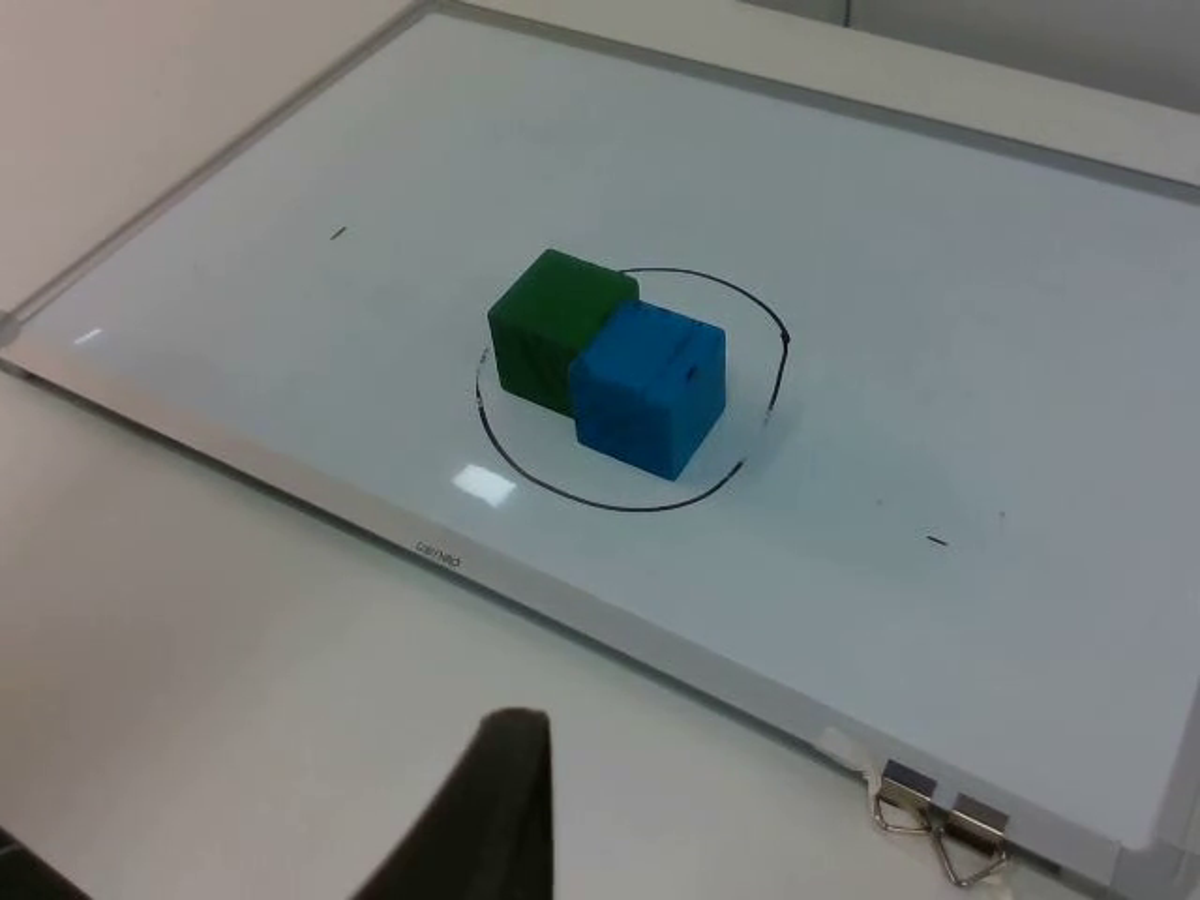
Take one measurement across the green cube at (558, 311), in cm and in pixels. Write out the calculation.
Real size ≈ 6.7 cm
Opposite edges: (513, 392), (586, 263)
Apparent size = √((586 - 513)² + (392 - 263)²) = 148 px
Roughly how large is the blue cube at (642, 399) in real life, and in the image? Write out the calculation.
Real size ≈ 6.7 cm
Opposite edges: (619, 458), (677, 313)
Apparent size = √((677 - 619)² + (458 - 313)²) = 156 px
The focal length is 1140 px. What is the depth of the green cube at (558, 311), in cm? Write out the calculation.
Distance = focal length · real size / apparent size = 1140 · 6.7 / 148 = 51.6 cm
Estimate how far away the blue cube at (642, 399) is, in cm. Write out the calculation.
Distance = focal length · real size / apparent size = 1140 · 6.7 / 156 = 49.0 cm
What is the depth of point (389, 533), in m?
0.49
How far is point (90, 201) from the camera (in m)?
0.67
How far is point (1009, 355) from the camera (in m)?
0.53
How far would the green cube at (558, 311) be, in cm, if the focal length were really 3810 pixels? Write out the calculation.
Distance = focal length · real size / apparent size = 3810 · 6.7 / 148 = 172.5 cm
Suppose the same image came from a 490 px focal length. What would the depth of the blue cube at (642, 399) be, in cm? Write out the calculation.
Distance = focal length · real size / apparent size = 490 · 6.7 / 156 = 21.0 cm
